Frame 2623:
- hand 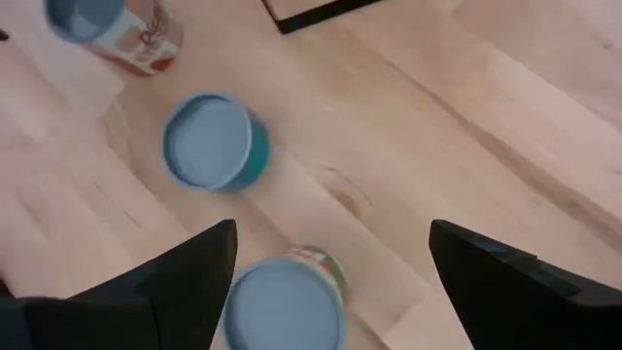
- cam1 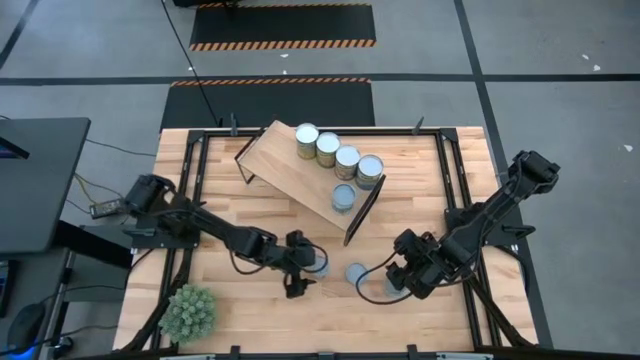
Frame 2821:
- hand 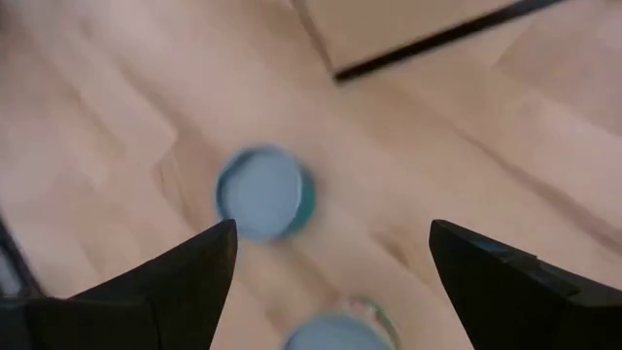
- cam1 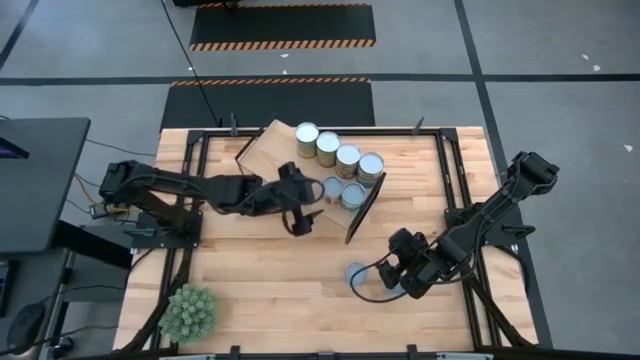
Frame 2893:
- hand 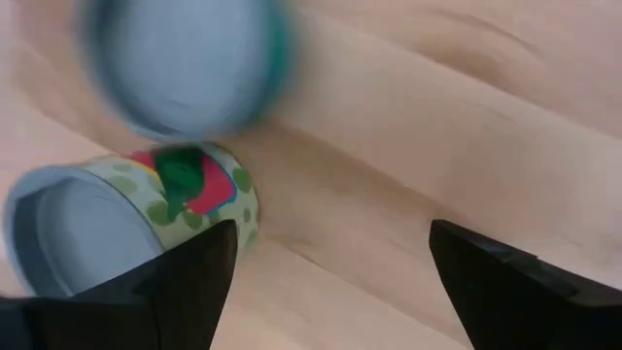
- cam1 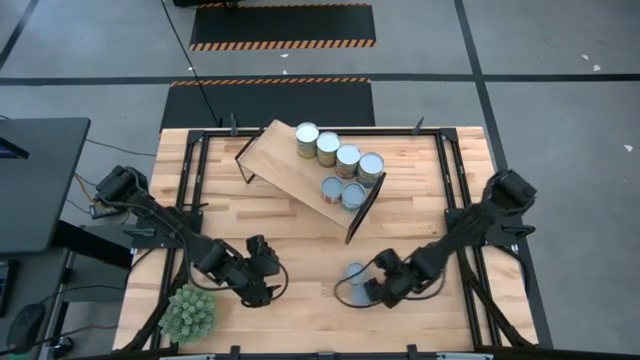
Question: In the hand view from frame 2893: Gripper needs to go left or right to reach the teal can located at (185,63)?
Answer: left

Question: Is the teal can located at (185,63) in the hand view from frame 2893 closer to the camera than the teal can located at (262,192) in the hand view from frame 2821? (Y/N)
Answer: Y.

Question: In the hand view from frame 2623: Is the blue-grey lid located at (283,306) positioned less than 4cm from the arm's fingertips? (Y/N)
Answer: N.

